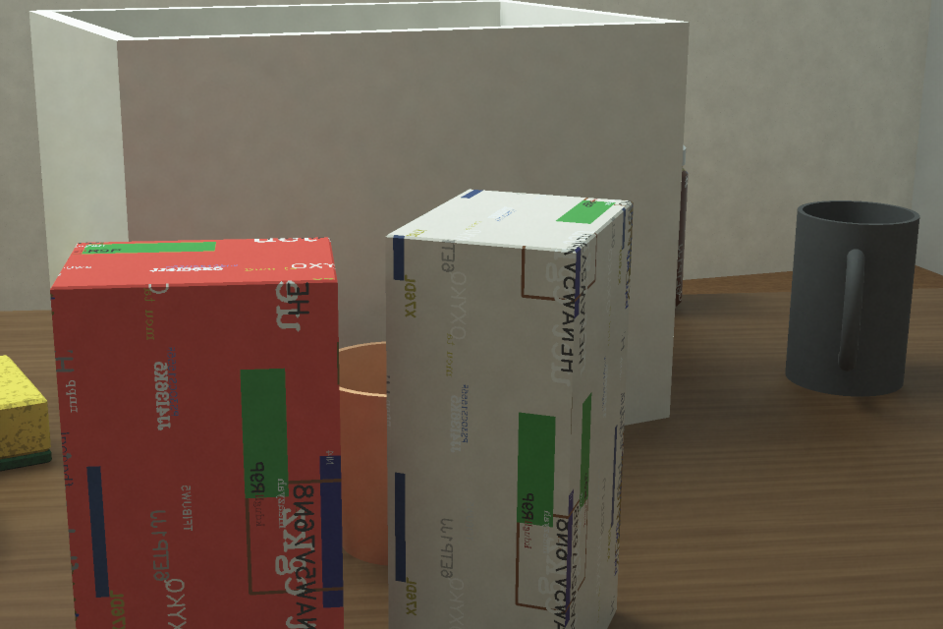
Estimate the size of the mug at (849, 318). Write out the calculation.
Real size ≈ 12.5 cm
Endpoints: (844, 395), (859, 201)
Size in the image = √((859 − 844)² + (395 − 201)²) = 195 px
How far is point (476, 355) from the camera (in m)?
0.469
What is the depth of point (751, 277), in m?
3.858
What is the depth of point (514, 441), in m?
0.472
